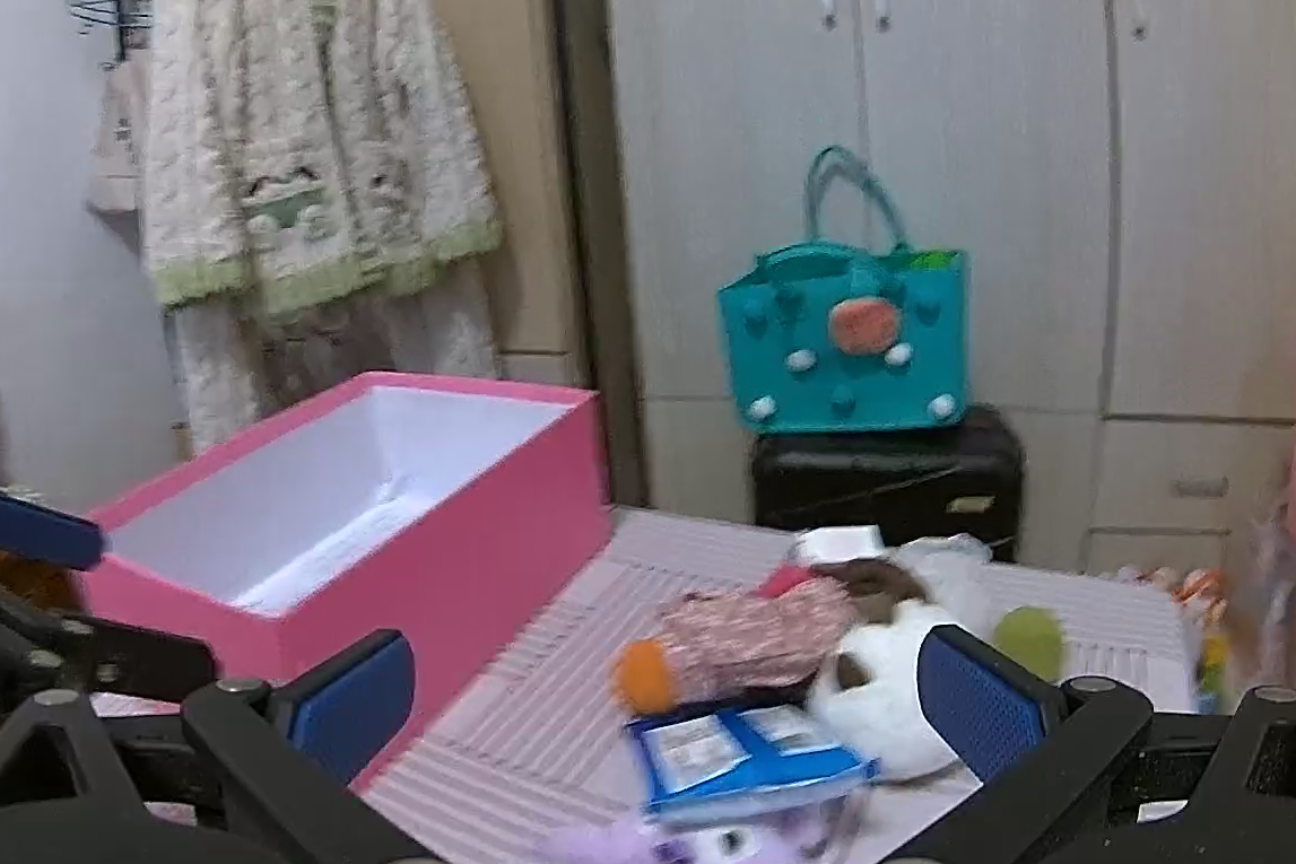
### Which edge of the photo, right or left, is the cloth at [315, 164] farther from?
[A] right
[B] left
A

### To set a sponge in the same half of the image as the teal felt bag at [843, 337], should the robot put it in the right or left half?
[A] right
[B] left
A

